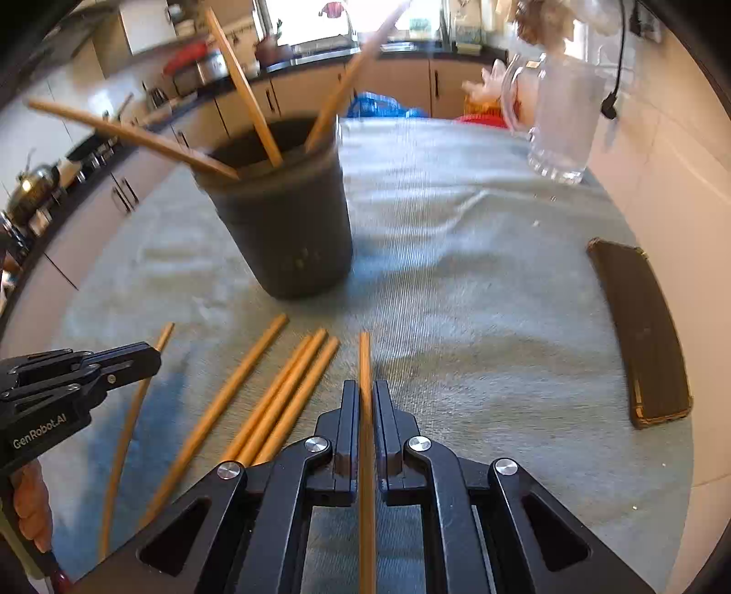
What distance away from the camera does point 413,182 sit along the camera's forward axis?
0.248 m

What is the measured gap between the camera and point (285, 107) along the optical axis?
3.504 feet

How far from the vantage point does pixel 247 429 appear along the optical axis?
0.138 metres

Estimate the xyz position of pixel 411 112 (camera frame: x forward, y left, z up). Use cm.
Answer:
(52.5, -12.0, 47.9)

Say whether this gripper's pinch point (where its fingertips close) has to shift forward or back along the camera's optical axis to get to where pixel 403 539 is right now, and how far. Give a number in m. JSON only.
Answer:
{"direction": "back", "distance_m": 0.027}

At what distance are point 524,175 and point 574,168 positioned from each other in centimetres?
8.1

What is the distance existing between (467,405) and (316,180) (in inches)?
5.37

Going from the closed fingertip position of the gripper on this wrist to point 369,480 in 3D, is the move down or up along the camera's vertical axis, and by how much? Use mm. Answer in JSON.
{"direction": "down", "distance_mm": 35}

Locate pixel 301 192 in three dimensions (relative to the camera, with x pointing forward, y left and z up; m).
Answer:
(0.120, 0.027, 0.057)

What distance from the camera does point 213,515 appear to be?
47 millimetres

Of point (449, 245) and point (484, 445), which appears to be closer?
point (484, 445)

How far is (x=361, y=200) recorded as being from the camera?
0.789ft

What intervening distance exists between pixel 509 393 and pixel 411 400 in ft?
0.181

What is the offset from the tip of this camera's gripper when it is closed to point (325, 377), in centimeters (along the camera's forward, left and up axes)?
(2.6, 2.1, 0.2)

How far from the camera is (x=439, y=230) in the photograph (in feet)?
0.680

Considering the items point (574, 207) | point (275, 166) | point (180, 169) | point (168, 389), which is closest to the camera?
point (275, 166)

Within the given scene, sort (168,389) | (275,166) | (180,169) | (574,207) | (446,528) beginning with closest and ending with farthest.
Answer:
(446,528)
(275,166)
(168,389)
(574,207)
(180,169)

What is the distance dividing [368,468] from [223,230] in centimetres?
24.8

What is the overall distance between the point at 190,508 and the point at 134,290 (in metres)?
0.271

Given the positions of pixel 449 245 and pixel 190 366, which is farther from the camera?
pixel 449 245

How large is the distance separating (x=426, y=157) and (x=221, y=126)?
147.9 cm

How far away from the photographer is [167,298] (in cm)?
20.8

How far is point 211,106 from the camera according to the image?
3.326 ft

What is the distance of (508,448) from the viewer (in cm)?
11.9

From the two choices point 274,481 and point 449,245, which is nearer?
point 274,481

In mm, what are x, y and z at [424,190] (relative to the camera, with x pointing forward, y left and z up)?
(238, -60, 116)

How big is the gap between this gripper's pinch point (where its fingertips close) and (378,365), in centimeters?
2.9
